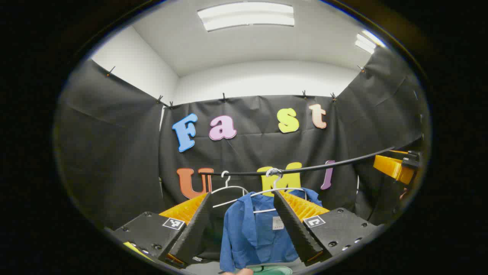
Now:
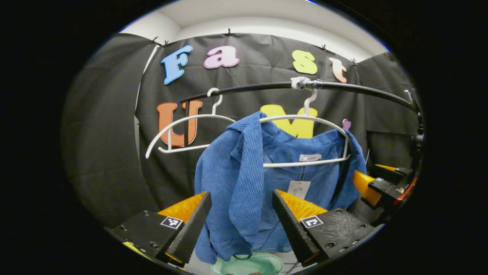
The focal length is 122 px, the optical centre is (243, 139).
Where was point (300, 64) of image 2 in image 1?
[284, 124]
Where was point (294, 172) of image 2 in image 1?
[274, 212]
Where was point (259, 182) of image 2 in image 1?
[253, 219]
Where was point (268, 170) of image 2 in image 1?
[259, 213]
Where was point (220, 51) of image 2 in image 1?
[220, 122]
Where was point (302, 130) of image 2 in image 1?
[292, 179]
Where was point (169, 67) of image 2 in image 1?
[181, 136]
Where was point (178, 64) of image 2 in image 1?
[188, 134]
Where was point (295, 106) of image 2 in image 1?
[284, 163]
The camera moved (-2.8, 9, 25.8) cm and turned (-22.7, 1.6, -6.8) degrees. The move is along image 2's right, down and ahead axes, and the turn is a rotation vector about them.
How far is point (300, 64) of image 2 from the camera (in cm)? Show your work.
Same point in image 1: (284, 124)
Lens distortion: too large to triangulate
Estimated depth ≈ 57.5 cm
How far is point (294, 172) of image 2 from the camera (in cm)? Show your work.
Same point in image 1: (274, 212)
Lens distortion: too large to triangulate
Estimated depth ≈ 22.1 cm
